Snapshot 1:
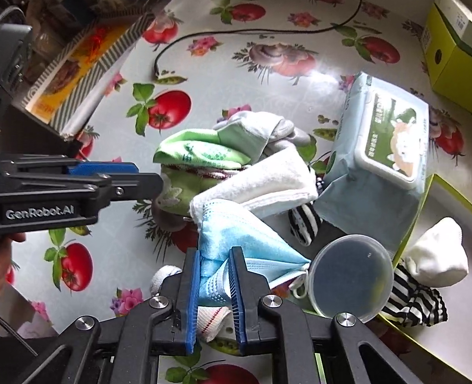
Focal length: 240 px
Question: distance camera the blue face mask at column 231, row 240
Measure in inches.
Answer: ~5.5 inches

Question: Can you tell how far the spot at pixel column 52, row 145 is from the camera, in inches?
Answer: ~13.8 inches

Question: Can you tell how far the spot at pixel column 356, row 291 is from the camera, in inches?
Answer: ~6.2 inches

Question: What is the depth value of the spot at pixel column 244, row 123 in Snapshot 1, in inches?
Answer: ~8.8 inches

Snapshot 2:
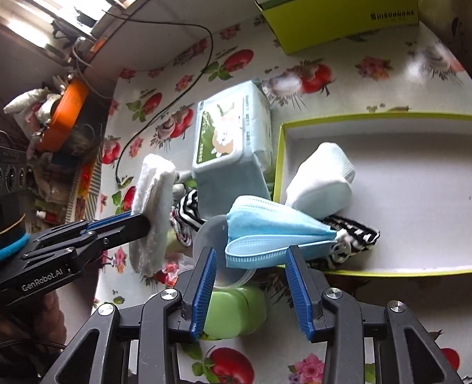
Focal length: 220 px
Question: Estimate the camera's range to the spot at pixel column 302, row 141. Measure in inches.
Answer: ~9.7 inches

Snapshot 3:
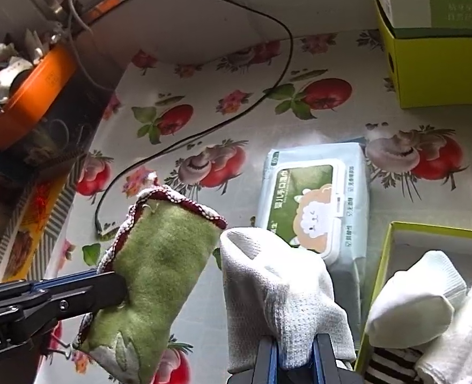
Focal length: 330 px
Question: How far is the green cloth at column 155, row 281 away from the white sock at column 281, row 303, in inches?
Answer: ~3.2 inches

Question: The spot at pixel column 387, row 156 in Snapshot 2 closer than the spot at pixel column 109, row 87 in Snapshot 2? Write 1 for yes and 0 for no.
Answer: 1

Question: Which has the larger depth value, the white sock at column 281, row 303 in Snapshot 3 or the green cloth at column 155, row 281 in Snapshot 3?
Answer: The green cloth

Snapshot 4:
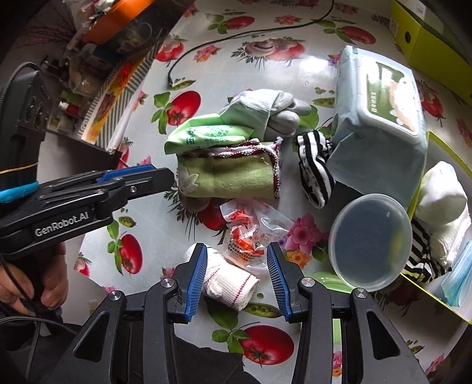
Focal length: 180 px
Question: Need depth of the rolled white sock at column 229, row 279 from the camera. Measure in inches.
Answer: ~6.0 inches

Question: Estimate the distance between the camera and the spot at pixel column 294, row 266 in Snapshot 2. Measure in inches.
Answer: ~3.8 inches

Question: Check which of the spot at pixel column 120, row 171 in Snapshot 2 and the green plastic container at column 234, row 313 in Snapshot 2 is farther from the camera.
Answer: The spot at pixel column 120, row 171 in Snapshot 2

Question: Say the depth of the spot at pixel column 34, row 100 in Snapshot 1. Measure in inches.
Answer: ~16.3 inches

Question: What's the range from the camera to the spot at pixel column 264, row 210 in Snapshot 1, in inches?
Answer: ~7.4 inches

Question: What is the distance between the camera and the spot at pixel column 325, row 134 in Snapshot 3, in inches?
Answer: ~14.6 inches

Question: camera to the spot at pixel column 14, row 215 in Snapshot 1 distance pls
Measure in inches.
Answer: ~2.8 inches

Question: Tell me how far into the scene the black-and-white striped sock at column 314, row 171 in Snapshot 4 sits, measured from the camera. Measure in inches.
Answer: ~5.1 inches

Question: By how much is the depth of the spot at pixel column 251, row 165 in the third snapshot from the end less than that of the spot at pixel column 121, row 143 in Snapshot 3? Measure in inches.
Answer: 13.0 inches

